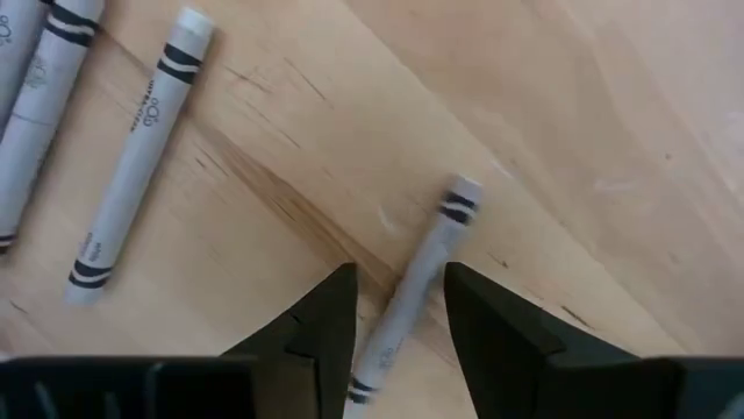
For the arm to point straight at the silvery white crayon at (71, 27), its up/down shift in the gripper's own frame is 65 mm up.
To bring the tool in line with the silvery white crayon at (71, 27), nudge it left.
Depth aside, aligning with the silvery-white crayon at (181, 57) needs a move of 58 mm left and 59 mm up.
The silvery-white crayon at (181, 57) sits 93 mm from the camera.
